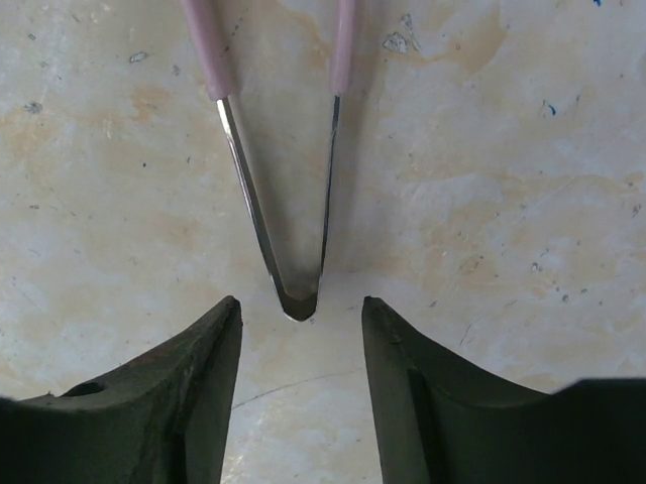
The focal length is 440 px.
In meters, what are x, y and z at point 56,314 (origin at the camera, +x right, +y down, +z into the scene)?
(-0.115, 0.031, 0.185)

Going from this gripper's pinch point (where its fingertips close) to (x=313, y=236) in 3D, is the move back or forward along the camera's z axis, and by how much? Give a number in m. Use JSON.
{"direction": "forward", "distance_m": 0.022}

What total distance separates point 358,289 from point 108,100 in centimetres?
11.7

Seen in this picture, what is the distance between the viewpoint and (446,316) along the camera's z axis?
184 millimetres

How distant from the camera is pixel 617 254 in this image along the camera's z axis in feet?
0.567

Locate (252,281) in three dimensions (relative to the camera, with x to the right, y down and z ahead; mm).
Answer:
(-29, 16, 178)

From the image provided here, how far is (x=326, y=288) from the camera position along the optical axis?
0.179 m

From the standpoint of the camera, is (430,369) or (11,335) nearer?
(430,369)

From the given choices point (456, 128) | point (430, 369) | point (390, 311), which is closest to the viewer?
point (430, 369)

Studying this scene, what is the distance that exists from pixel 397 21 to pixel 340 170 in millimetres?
52

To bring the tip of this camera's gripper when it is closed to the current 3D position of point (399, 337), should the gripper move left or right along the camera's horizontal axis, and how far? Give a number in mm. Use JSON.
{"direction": "right", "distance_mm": 24}

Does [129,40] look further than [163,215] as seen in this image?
No

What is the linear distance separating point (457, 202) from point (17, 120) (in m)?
0.162

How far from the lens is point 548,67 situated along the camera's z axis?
5.75 inches

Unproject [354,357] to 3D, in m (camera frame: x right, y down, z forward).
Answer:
(0.014, 0.051, 0.193)

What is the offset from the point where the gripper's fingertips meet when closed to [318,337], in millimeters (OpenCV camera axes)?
(4, 20, 40)

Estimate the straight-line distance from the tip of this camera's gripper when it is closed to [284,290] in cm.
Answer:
3.2

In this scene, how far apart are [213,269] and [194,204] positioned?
2.8cm

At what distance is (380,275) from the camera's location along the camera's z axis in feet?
0.580

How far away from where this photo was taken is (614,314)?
0.603 ft

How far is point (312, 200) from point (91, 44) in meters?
0.091

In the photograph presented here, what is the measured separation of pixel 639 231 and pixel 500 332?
2.59 inches

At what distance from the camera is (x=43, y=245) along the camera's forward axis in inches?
6.76

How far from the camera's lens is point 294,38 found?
0.143m

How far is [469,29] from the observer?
14.2 centimetres

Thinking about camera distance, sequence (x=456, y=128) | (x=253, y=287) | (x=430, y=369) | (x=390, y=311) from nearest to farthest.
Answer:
(x=430, y=369) < (x=390, y=311) < (x=456, y=128) < (x=253, y=287)

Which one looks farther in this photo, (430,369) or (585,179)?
(585,179)
